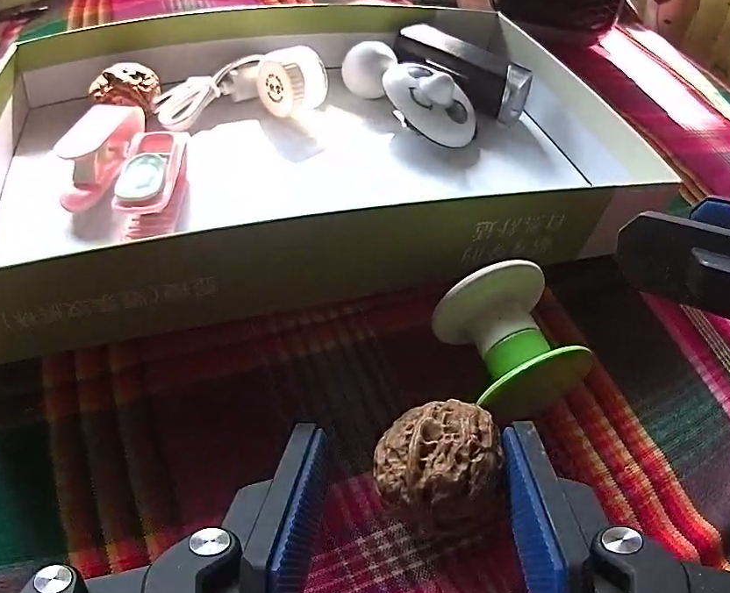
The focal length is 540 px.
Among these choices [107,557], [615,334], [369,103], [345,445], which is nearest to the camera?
[107,557]

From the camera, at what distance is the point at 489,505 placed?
4.33 inches

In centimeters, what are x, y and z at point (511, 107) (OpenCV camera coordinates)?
(6.3, -8.4, 22.3)

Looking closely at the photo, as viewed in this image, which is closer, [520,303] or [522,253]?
[520,303]

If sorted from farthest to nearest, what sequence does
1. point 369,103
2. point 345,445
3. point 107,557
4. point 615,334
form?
point 369,103
point 615,334
point 345,445
point 107,557

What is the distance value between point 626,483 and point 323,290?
0.328ft

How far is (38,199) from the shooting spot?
168 mm

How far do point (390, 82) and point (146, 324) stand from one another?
0.447ft

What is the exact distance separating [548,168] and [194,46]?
166 millimetres

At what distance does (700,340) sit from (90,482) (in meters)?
0.20

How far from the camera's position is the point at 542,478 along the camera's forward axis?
9.2cm

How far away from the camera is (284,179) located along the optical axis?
0.19 m

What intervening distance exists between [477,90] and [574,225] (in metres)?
0.10

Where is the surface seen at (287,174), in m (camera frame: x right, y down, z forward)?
(-0.029, -0.044, 0.193)

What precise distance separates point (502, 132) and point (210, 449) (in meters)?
0.18

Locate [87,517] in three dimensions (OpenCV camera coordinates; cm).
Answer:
(-6.7, 5.2, 10.9)

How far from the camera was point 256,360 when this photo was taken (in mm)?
143

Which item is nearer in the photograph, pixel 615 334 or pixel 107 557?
pixel 107 557

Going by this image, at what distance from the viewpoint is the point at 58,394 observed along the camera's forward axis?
12.8 centimetres

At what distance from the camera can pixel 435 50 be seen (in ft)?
0.75

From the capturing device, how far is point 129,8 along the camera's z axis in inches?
11.28

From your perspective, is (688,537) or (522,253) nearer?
(688,537)

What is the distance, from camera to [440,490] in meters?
0.10
